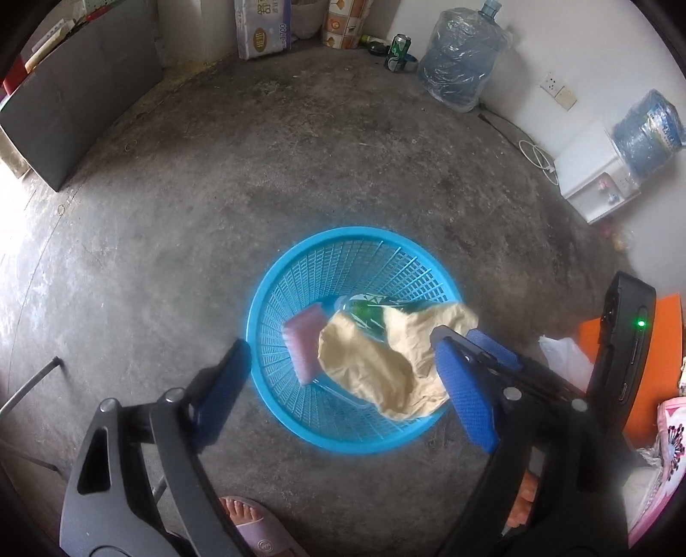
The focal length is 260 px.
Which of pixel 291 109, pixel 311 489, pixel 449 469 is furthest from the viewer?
pixel 291 109

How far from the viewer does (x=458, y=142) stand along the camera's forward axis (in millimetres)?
733

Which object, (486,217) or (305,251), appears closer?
(305,251)

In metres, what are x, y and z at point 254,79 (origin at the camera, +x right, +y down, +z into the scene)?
(-0.295, -0.627, 0.650)

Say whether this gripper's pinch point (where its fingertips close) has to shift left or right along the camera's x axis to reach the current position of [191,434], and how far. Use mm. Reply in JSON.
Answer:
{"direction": "left", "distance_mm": 46}

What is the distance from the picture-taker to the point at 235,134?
57.0 cm

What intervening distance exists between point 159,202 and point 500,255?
862mm

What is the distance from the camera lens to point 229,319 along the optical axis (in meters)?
0.448

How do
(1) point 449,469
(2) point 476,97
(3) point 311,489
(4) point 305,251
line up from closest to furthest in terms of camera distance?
1. (4) point 305,251
2. (3) point 311,489
3. (1) point 449,469
4. (2) point 476,97

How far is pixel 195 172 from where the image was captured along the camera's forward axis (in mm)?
517

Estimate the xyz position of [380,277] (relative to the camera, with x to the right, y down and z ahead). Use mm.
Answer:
(50, 7, 383)

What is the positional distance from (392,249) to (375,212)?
27.5 cm

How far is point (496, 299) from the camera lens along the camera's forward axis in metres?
0.581

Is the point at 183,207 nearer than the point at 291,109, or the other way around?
the point at 183,207

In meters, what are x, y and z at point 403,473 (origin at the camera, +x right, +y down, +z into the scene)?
(0.119, 0.416, 0.421)

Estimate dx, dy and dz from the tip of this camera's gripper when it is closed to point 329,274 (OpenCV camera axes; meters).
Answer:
(-0.022, -0.033, 0.239)

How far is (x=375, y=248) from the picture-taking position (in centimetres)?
32.8

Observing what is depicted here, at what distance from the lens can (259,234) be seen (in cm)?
50.6

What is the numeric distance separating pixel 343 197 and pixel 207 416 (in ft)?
1.797

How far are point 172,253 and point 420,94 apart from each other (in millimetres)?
939

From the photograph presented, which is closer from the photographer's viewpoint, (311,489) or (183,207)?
(311,489)

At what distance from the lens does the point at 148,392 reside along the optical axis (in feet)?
1.206

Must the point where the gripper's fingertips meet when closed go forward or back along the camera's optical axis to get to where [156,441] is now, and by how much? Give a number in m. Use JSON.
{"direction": "back", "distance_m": 0.083}

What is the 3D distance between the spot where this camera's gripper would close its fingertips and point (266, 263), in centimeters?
39.6

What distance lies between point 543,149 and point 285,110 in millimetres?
1174

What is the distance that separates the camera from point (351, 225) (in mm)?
556

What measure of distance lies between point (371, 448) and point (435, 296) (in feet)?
0.671
